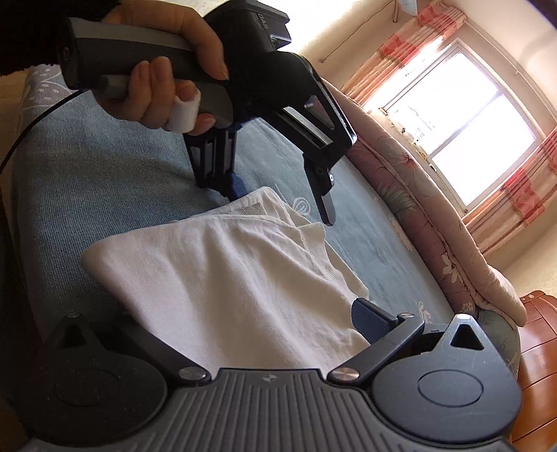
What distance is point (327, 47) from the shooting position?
199.0 centimetres

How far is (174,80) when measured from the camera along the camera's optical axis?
0.395ft

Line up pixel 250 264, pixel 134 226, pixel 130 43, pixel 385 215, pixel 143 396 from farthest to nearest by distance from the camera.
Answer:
pixel 385 215 > pixel 250 264 > pixel 134 226 > pixel 130 43 > pixel 143 396

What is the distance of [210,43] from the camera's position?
0.404 ft

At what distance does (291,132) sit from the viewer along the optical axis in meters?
0.179

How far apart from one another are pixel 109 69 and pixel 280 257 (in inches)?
7.15

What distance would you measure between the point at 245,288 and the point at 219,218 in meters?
0.057

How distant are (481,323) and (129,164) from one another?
3.752 feet

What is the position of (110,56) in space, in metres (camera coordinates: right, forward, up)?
(-0.078, 0.085, 0.089)

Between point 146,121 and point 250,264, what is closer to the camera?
point 146,121

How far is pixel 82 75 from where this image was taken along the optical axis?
0.267 feet

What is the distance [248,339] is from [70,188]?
0.159 m

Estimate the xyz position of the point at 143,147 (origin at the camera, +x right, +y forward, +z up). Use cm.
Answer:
(-11.8, 21.2, 8.5)

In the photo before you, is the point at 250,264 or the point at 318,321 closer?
the point at 250,264

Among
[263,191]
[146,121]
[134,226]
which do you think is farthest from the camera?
[263,191]

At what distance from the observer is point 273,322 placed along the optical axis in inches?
6.65

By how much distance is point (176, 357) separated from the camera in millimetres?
64

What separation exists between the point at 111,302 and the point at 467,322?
16.9 centimetres

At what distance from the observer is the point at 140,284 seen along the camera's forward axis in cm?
10.7

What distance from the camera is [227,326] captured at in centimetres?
15.1

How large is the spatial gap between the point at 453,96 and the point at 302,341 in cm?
295.7

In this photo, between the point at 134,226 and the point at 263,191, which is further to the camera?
the point at 263,191

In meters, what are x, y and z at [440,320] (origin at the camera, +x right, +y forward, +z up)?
(0.461, 0.562, -0.219)
